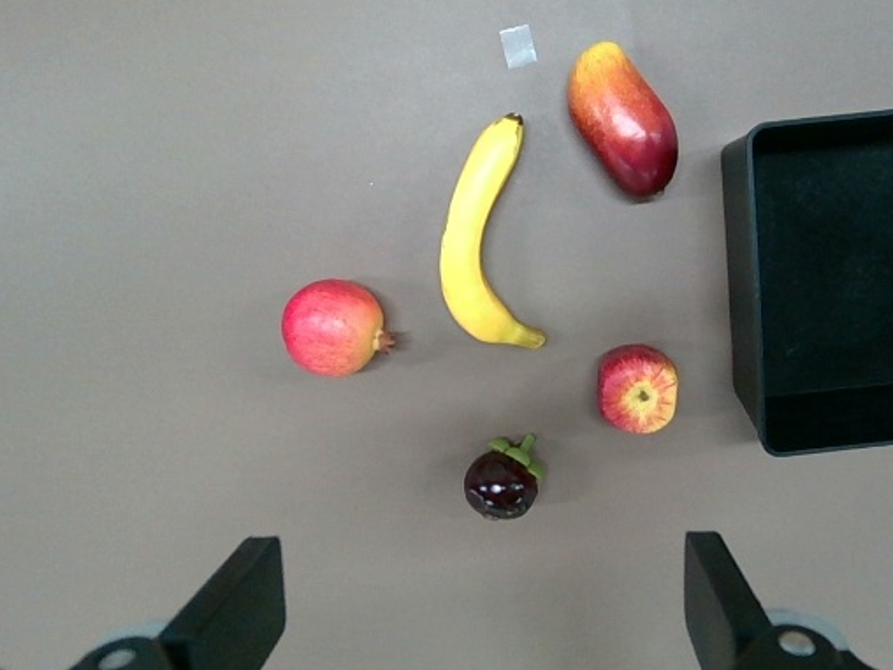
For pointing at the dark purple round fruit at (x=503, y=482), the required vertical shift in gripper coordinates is down.
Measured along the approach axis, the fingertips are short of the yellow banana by 14.8 in.
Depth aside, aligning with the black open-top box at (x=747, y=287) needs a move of 6.6 in to the right and 1.4 in up.
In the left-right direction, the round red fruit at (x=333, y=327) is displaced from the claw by 5.5 in to the left.
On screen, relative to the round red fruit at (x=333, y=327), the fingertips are lower.
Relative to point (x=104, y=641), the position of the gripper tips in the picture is higher.
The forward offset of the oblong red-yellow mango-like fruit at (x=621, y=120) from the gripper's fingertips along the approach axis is 13.7 in.
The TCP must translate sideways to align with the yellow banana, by 1.4 in to the left.
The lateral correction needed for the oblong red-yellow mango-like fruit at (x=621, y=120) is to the right.
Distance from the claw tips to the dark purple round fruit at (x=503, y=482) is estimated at 15.7 in.
